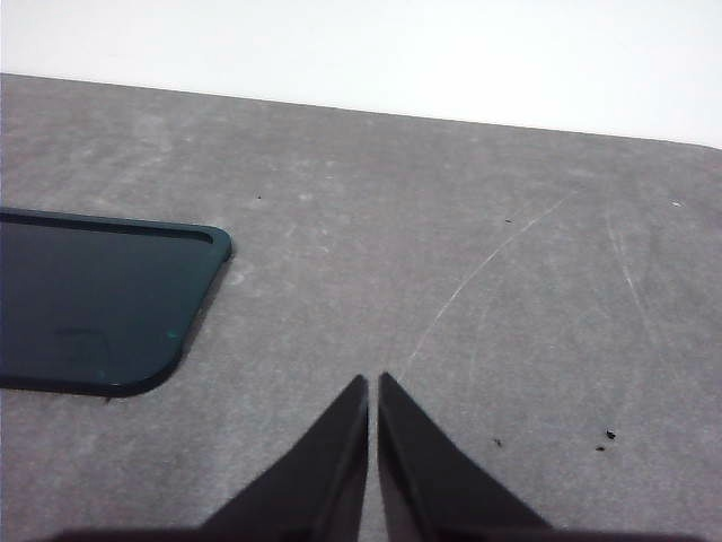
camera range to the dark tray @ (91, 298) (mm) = 312
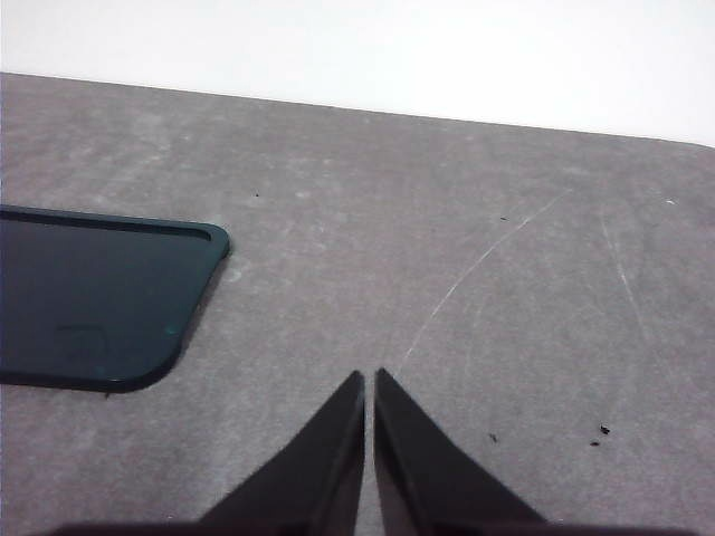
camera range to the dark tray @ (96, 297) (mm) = 311
